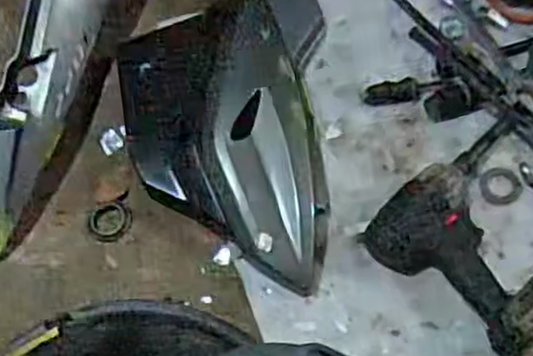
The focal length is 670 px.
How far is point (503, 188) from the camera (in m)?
0.76
